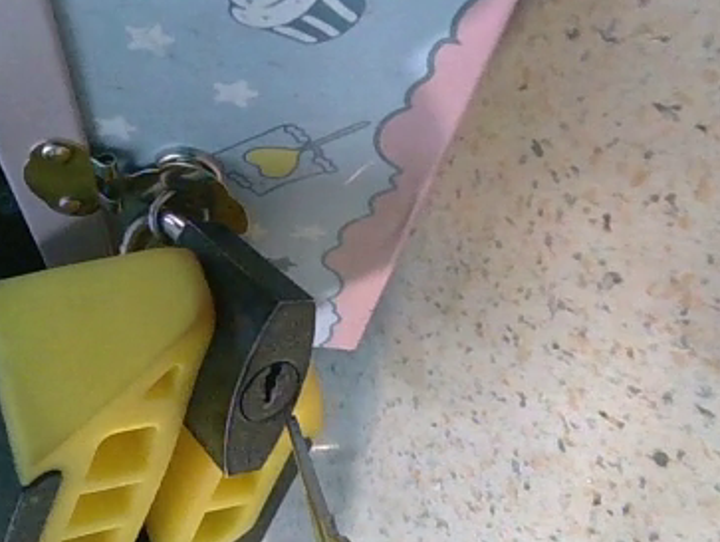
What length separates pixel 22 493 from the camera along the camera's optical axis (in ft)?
0.363

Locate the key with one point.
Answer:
[314,495]

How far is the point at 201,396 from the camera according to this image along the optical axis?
0.122 meters

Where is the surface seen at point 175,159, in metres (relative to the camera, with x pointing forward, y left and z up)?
(0.131, 0.031, 0.019)

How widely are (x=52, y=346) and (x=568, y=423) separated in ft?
0.375

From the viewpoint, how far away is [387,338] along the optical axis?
0.266 m

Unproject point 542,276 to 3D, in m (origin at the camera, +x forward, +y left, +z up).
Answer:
(0.184, -0.043, -0.002)

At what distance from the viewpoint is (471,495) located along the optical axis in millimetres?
218

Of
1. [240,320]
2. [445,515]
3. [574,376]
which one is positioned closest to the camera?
[240,320]

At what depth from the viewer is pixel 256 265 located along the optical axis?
0.121 metres

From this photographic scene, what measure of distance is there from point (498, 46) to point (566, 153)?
0.039 meters

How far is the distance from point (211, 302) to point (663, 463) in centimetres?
9.3

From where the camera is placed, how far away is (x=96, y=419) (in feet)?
0.366

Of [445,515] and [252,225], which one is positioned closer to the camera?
[252,225]

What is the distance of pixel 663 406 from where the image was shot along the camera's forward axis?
150 mm

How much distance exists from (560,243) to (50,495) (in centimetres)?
11.9

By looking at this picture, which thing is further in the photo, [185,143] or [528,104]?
[528,104]

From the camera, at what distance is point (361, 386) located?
288mm

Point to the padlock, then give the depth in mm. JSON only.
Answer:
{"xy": [244, 340], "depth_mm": 116}
